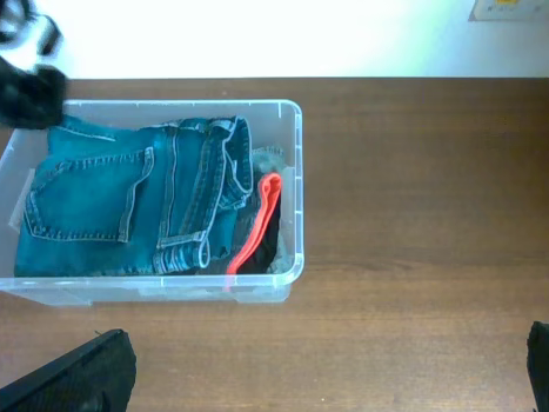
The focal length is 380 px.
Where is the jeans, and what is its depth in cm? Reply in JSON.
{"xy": [136, 198], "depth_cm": 49.1}
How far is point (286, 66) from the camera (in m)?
0.765
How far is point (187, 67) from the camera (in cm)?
75.3
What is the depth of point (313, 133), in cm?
70.9
